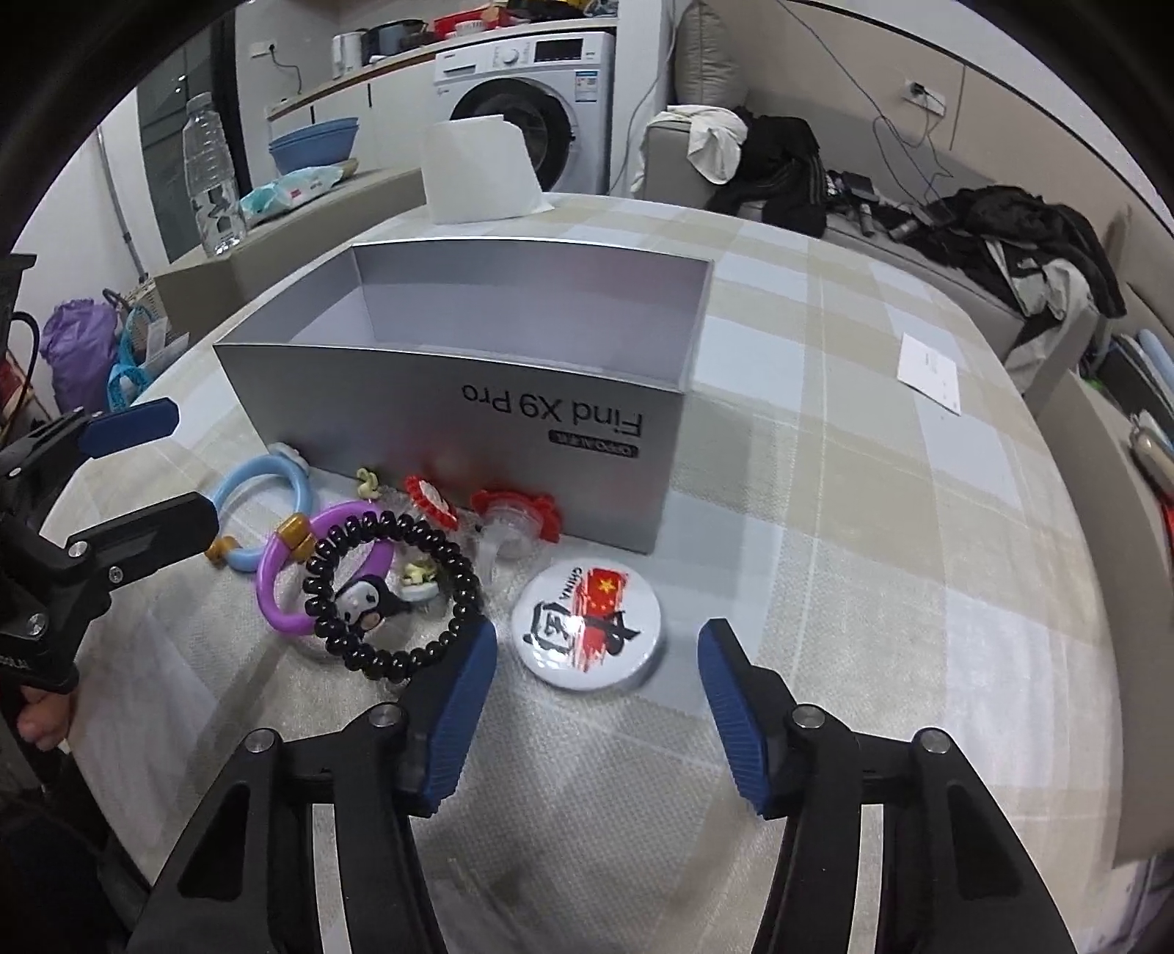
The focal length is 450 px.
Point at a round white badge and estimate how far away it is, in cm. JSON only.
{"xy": [585, 621], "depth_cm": 12.3}
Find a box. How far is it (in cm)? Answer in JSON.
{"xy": [536, 365], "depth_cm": 10.1}
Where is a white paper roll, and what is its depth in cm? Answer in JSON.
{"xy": [475, 164], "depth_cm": 34.3}
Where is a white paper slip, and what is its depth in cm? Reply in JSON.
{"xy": [923, 369], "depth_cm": 24.0}
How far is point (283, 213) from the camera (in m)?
0.38
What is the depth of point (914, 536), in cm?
15.4
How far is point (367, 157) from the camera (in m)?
1.22
